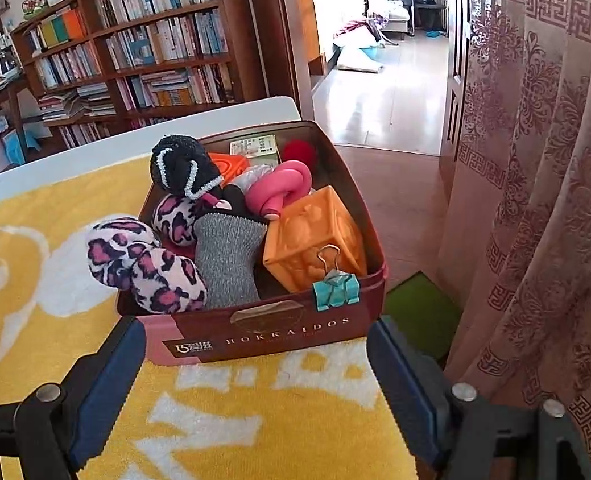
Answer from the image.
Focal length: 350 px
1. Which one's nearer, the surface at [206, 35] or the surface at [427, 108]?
surface at [206, 35]
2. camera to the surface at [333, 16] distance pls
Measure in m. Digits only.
2.81
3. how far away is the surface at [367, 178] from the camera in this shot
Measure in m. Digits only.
1.60
